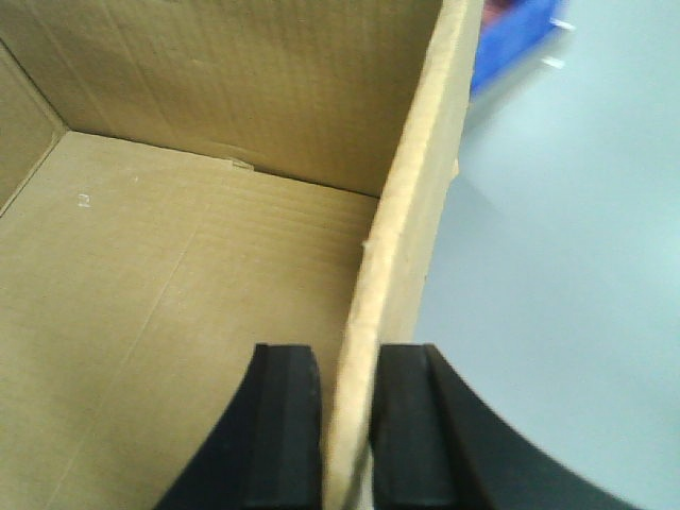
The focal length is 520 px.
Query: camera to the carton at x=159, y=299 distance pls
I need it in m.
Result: It's roughly 0.313 metres from the lens.
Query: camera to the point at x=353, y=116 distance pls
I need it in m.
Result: It's roughly 0.296 metres from the lens.
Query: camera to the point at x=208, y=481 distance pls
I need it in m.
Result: It's roughly 0.067 metres from the lens.
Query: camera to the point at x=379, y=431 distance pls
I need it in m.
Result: It's roughly 0.086 metres from the lens.
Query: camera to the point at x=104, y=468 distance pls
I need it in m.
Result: It's roughly 0.269 metres from the lens.
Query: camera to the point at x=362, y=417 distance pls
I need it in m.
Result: It's roughly 0.090 metres from the lens.
